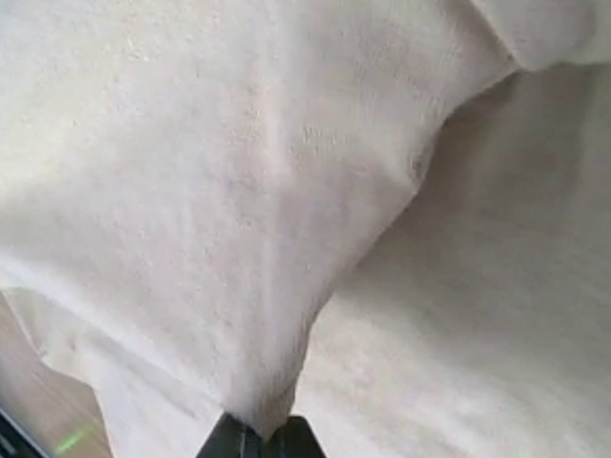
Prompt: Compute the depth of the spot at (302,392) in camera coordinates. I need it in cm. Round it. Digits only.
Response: 21

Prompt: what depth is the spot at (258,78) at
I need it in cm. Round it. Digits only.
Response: 13

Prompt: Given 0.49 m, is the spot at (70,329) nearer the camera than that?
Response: Yes.

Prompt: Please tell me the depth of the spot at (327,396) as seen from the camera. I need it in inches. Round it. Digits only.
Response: 8

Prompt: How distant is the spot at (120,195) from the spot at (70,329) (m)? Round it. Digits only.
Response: 0.16

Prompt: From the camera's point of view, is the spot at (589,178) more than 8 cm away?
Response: Yes.

